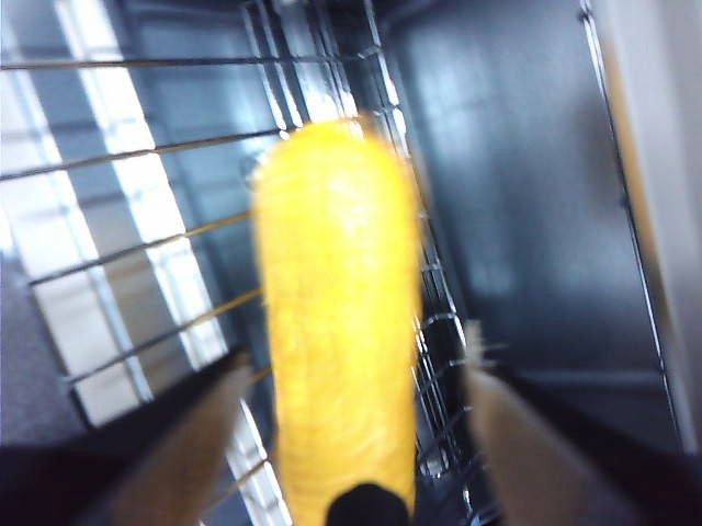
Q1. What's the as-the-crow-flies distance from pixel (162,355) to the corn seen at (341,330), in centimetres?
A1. 10.6 cm

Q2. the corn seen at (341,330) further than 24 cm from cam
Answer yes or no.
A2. no

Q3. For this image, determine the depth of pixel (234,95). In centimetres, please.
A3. 24.3 cm

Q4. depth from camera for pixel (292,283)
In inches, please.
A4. 5.2 in

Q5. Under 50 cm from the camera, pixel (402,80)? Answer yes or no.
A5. yes

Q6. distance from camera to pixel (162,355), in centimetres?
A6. 20.1 cm

